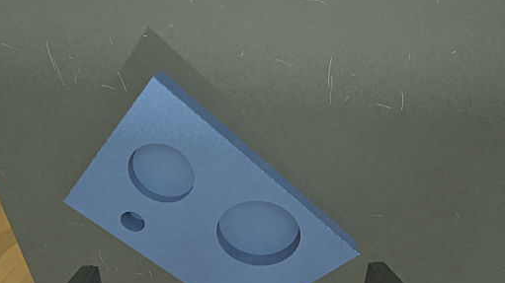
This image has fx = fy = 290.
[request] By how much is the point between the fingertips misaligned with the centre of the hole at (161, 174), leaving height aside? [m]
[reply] 0.05 metres
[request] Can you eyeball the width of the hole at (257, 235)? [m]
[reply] 0.05 metres
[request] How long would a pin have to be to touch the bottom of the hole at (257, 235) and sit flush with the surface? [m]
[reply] 0.01 metres
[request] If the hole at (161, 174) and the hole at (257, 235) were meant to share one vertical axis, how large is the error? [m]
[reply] 0.07 metres
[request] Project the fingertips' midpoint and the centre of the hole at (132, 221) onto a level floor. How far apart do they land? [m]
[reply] 0.08 metres
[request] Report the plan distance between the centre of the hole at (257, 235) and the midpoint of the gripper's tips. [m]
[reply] 0.04 metres
